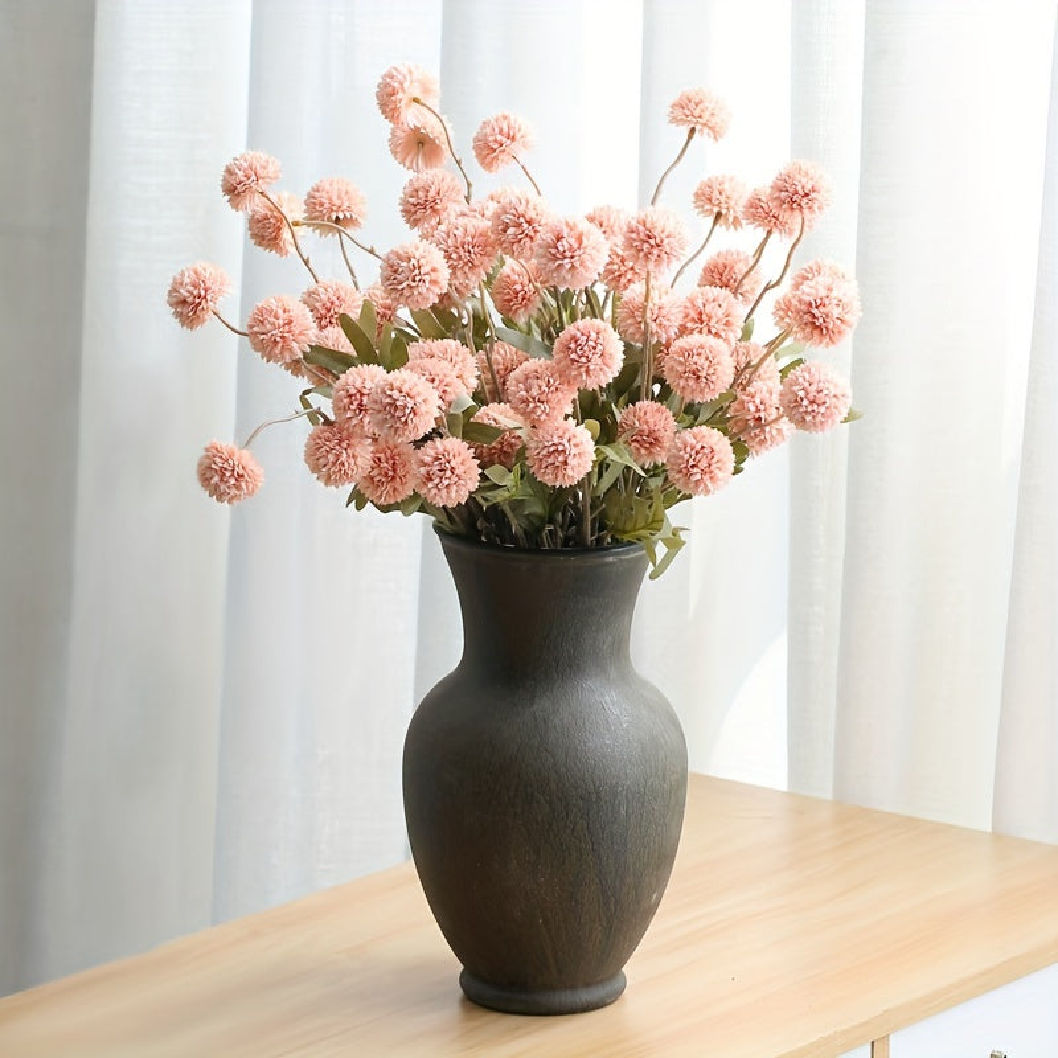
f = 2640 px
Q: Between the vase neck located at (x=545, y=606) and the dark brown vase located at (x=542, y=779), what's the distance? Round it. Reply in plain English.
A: It comes to 0.1 m.
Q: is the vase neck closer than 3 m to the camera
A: yes
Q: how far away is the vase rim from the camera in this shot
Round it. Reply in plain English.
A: Close to 1.5 m.
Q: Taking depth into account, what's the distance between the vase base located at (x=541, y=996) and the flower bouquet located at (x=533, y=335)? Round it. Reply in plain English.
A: Roughly 0.4 m.
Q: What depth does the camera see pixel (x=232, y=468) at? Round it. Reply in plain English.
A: Looks like 1.5 m.
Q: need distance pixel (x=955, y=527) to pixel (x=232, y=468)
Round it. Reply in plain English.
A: Just about 0.7 m.
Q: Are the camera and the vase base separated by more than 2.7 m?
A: no
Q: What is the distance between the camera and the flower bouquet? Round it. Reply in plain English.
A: 1.5 m from the camera.
